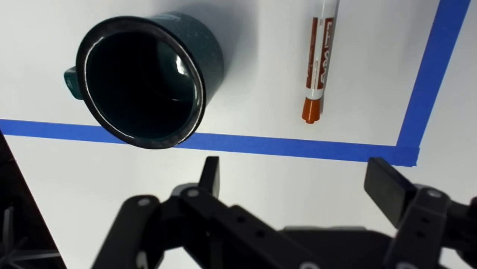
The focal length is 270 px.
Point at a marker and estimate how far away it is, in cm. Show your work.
Location: (319, 59)
Endpoints: (308, 59), (328, 62)
Span in pixels = sqrt((328 - 308)^2 + (62 - 59)^2) = 20 px
Real span: about 1.9 cm
Distance from the camera = focal length * real span / span in pixels = 270 * 1.9 / 20 = 25.6 cm
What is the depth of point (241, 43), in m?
0.270
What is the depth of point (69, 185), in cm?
39.7
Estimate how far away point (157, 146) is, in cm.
23.1
